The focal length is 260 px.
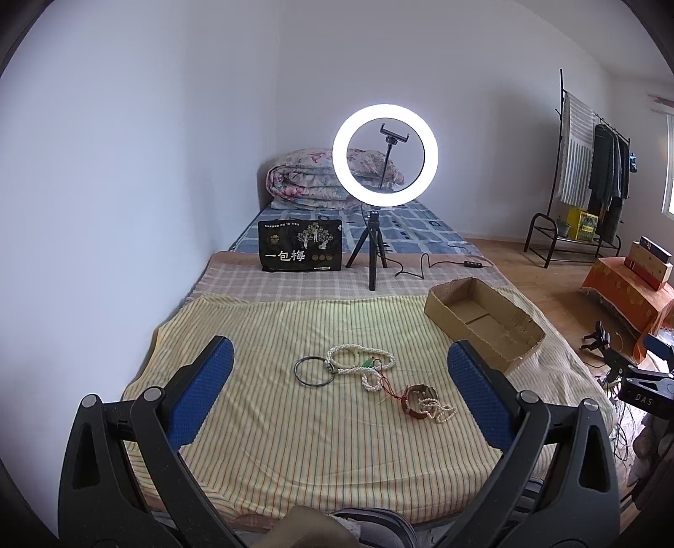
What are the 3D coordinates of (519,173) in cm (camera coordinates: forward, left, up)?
(175.1, -157.4, 80.8)

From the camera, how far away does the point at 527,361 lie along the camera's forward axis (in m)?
0.417

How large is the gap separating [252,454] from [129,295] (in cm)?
34.7

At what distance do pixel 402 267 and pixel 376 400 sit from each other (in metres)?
0.482

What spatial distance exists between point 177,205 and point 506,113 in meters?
2.306

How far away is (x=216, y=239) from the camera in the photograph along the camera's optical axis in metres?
0.792

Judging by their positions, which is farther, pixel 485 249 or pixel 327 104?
pixel 485 249

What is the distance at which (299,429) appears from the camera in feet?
1.054

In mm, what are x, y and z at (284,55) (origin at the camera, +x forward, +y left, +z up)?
(1349, 376, 1475)

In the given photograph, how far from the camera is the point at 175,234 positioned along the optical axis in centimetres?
53.1

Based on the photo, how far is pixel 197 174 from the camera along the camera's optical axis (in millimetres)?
615

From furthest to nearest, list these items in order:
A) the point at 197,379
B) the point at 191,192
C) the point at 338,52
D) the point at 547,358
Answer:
the point at 338,52 → the point at 191,192 → the point at 547,358 → the point at 197,379

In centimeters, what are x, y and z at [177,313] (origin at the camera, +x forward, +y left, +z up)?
(49.7, 36.1, -10.7)

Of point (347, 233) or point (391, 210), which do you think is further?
point (391, 210)

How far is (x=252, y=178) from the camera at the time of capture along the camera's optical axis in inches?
46.38

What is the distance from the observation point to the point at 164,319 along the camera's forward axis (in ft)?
1.562

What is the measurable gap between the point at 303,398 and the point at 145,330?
0.343 meters

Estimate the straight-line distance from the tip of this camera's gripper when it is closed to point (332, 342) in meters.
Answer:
0.376

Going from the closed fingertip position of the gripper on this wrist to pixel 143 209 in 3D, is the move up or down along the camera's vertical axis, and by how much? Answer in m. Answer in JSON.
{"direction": "up", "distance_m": 0.147}

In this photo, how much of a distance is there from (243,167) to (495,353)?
43.57 inches

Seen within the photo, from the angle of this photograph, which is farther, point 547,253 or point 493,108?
point 547,253

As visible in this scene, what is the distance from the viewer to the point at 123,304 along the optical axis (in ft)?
1.125

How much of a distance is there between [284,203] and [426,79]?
138.0cm

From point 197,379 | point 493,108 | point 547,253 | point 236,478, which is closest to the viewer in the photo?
point 197,379

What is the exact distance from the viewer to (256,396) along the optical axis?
36.2cm

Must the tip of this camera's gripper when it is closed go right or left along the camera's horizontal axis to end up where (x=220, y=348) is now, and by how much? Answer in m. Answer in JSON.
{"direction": "left", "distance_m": 0.048}

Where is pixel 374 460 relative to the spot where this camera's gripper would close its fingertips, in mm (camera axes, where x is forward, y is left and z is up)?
(147, -50, -228)
